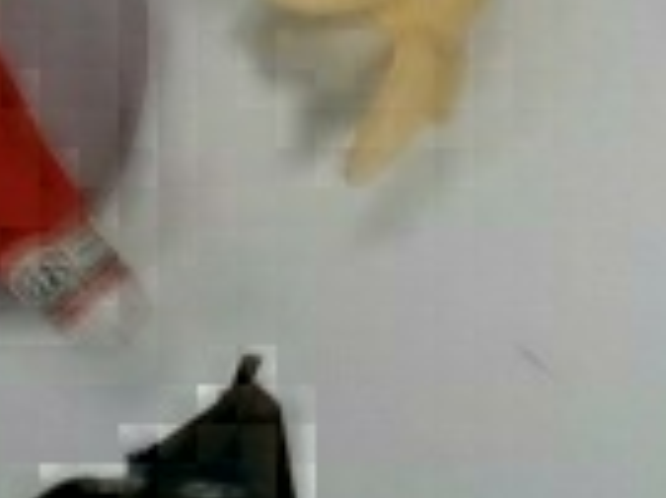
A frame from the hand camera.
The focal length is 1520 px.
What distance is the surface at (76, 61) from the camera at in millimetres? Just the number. 544
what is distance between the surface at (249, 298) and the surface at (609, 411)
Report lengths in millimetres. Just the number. 138
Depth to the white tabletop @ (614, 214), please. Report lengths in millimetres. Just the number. 569
